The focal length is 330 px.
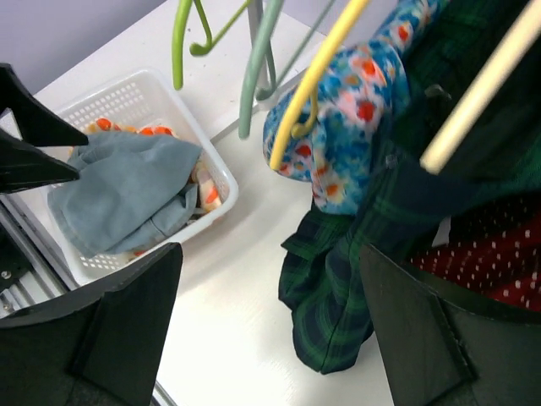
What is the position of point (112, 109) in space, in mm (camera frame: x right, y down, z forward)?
(-308, -186, 628)

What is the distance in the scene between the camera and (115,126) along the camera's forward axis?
2.053 ft

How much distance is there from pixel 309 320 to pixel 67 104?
1.823ft

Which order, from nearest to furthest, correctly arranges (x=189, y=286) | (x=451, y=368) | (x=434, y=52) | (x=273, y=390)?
(x=451, y=368), (x=434, y=52), (x=273, y=390), (x=189, y=286)

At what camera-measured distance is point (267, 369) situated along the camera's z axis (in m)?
0.49

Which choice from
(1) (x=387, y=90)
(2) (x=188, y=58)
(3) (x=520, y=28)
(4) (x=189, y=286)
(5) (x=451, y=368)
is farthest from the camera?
(2) (x=188, y=58)

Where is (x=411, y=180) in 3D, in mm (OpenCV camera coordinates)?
(75, -14, 179)

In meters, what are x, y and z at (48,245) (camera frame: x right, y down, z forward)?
(-0.411, 0.071, 0.597)

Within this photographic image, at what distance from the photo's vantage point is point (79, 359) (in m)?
0.07

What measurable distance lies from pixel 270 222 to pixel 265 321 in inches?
6.52

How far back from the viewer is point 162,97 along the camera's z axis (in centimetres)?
61.9

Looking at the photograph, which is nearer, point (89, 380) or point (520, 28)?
point (89, 380)

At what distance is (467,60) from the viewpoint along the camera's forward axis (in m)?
0.33

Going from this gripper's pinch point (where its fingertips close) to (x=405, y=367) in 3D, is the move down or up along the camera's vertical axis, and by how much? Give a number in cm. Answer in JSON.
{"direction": "down", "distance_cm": 3.0}

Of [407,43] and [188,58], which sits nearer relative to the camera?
[407,43]

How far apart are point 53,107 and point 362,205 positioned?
30.85 inches

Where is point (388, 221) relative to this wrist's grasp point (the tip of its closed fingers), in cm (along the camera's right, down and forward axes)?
(7.0, -1.1, 4.7)

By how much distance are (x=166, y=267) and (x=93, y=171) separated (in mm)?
397

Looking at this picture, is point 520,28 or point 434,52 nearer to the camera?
point 520,28

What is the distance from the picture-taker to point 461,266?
0.28 meters

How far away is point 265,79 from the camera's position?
62.5 cm

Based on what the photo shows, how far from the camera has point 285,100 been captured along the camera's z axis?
1.351ft

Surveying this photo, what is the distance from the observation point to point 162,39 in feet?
2.59

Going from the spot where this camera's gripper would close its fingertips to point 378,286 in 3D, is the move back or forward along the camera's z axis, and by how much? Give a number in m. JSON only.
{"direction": "back", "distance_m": 0.023}

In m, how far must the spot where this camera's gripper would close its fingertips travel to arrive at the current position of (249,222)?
0.43

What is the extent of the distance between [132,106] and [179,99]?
134 mm

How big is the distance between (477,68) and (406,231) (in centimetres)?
23.8
